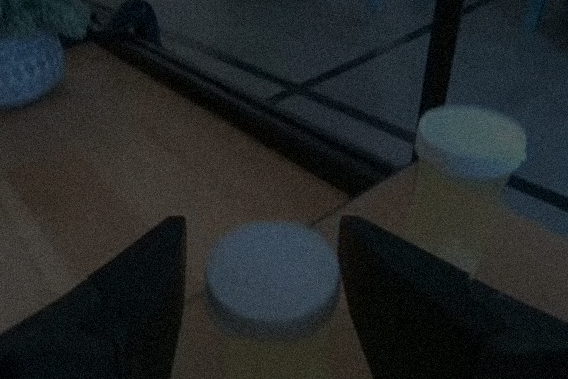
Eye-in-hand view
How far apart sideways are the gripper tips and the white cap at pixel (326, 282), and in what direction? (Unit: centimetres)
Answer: right by 0.7 cm
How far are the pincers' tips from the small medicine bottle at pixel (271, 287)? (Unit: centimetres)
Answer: 2.4 cm
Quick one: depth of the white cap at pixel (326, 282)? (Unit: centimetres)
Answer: 8.6 cm
